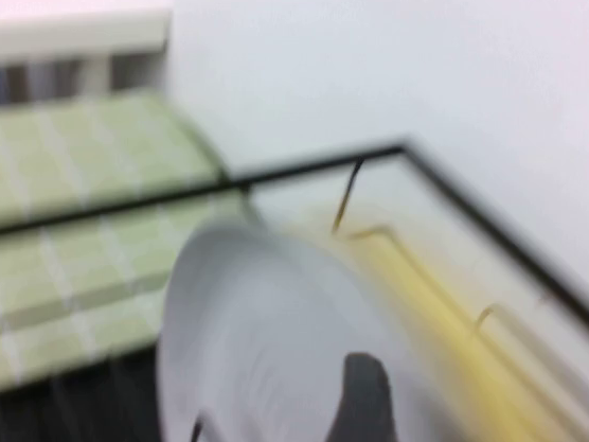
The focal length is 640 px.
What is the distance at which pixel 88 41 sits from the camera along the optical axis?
63.5cm

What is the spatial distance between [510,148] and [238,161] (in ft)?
0.975

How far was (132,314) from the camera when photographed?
0.366m

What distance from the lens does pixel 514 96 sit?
12.07 inches

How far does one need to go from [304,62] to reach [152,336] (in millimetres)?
218

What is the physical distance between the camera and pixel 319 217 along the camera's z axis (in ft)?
1.466

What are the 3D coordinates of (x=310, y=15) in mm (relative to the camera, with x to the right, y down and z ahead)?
(11, -137, 433)

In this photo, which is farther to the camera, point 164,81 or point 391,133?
point 164,81

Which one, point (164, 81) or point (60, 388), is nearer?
point (60, 388)

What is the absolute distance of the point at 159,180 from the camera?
0.481 meters

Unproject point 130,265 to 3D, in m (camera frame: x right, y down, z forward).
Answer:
(-0.101, 0.027, 0.393)

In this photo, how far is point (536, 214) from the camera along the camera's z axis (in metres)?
0.313

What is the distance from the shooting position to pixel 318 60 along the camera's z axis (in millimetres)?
437

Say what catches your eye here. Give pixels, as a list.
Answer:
- yellow plate (440, 321)

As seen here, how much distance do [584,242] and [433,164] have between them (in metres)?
0.091

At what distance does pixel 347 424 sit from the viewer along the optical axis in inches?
3.51

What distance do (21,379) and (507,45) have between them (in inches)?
11.25

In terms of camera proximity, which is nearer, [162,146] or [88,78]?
[162,146]
